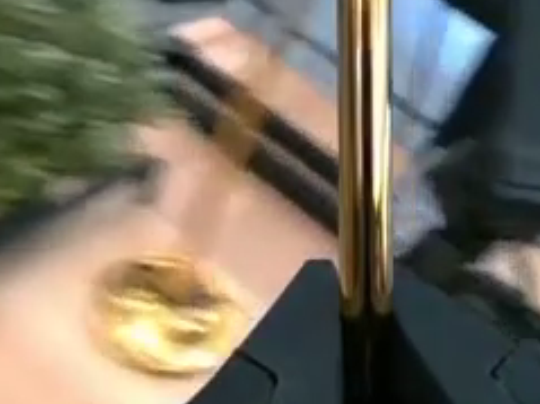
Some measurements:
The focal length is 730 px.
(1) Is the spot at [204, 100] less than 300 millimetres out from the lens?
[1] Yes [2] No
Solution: [2]
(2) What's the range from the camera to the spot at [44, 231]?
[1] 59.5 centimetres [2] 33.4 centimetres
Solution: [2]
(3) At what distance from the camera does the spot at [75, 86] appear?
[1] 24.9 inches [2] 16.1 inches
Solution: [2]
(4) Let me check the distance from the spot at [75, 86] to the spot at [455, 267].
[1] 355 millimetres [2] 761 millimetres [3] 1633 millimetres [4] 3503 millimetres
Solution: [1]
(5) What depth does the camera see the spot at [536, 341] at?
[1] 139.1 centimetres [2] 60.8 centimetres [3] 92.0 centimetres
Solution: [2]
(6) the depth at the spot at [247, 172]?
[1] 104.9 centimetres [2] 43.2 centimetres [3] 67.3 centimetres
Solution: [3]
